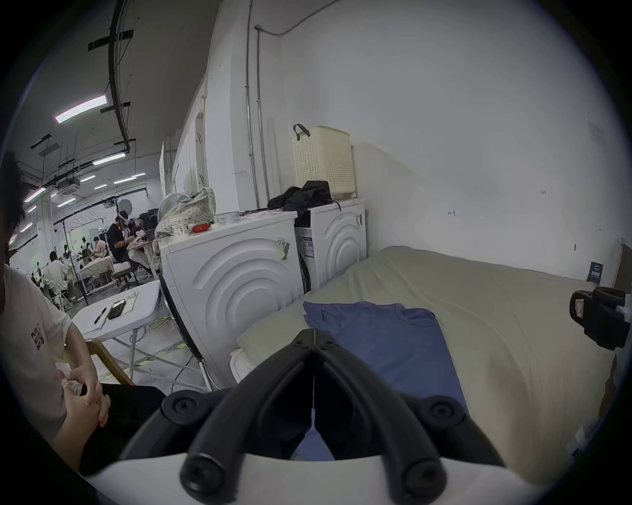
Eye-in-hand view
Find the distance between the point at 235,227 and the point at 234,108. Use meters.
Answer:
Close to 1.402 m.
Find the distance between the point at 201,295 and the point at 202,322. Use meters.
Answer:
Close to 0.099 m.
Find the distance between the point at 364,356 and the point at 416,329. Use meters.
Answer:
Close to 0.185 m.
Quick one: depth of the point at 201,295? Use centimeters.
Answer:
Somewhere near 53.4 cm.
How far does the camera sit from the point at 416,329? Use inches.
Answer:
Around 18.6 in.
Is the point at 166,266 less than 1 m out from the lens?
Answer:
Yes
